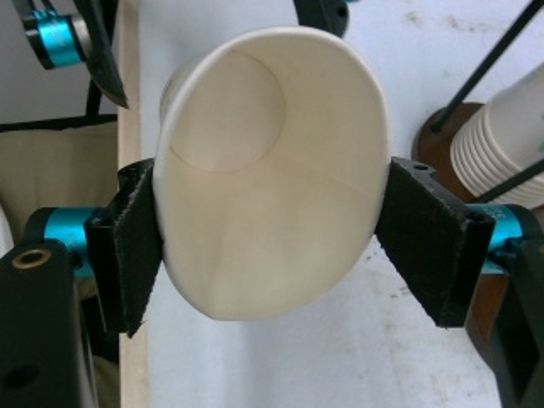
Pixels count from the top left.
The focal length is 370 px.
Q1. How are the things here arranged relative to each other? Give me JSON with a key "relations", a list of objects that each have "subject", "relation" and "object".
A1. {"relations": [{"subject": "white paper cup", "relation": "between", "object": "black gripper jaws"}, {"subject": "stack of white cups", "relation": "in", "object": "brown holder with dark rods"}, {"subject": "brown holder with dark rods", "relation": "on", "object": "white tabletop"}]}

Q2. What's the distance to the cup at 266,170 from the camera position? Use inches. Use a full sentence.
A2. Along the camera's viewing axis, the cup at 266,170 is 5.3 inches out.

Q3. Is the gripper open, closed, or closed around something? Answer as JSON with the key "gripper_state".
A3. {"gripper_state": "closed around something"}

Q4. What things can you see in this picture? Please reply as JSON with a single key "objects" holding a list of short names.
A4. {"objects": ["white paper cup", "stack of white cups", "brown cup holder with thin dark rods", "black gripper jaws with blue metallic parts", "white tabletop"]}

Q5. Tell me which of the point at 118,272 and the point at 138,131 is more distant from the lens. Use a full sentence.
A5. Of the point at 118,272 and the point at 138,131, the one with the larger depth is the point at 138,131.

